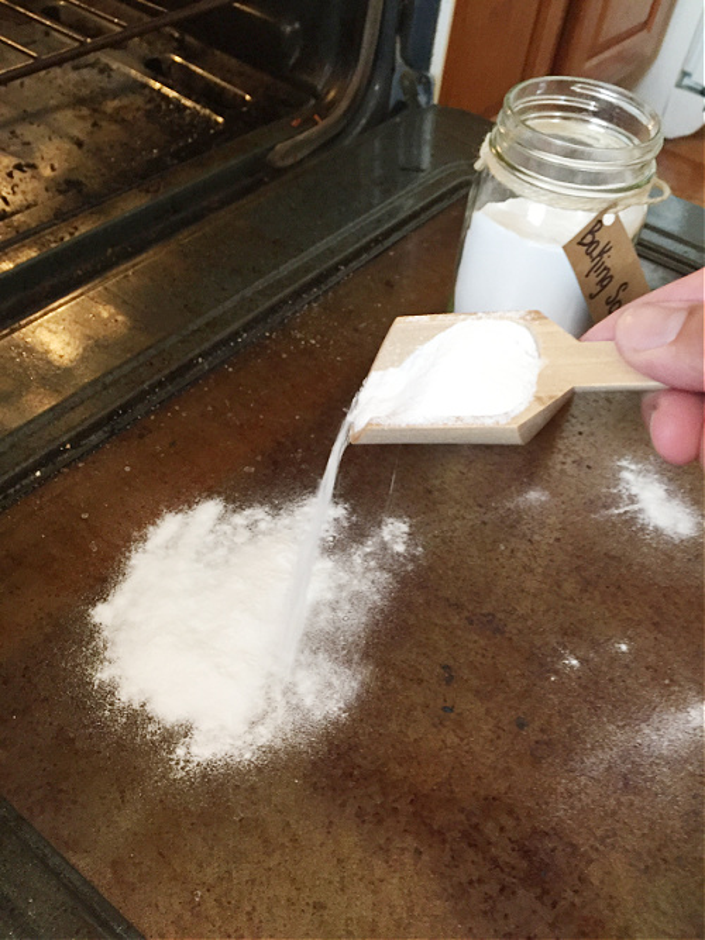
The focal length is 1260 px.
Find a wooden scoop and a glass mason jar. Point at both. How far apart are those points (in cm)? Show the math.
Wooden scoop: pixel (550, 381), depth ≈ 46.1 cm
Glass mason jar: pixel (553, 192), depth ≈ 48.4 cm
Difference in the image plane ≈ 7.5 cm
Depth difference = 48.4 − 46.1 = 2.3 cm
Total distance = √(difference in the image plane² + depth difference²) = √(7.5² + 2.3²) = 7.8 cm
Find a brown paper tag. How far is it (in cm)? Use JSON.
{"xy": [605, 265], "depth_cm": 48.5}
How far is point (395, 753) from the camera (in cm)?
41.3
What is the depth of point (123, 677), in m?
0.423
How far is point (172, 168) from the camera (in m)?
0.625
